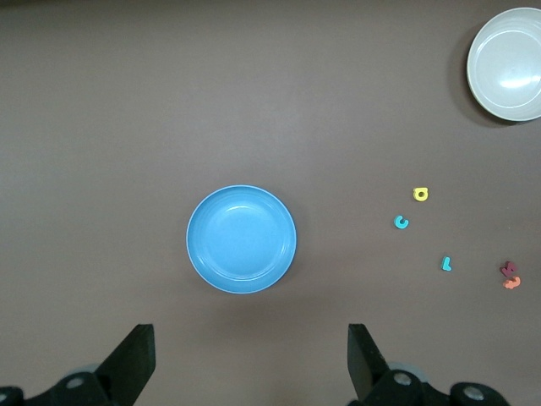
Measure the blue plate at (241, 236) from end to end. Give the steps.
Physical size ≈ 19.7 cm
Edges: (187, 239), (296, 239)
Apparent size = 296 − 187 = 109 px
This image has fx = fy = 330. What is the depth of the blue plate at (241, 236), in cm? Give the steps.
Distance = focal length × physical size ÷ apparent size = 330 × 19.7 ÷ 109 = 59.6 cm
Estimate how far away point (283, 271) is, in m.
0.60
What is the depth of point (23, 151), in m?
0.59
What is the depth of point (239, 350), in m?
0.63
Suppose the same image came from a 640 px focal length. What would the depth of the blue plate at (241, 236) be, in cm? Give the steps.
Distance = focal length × physical size ÷ apparent size = 640 × 19.7 ÷ 109 = 115.7 cm
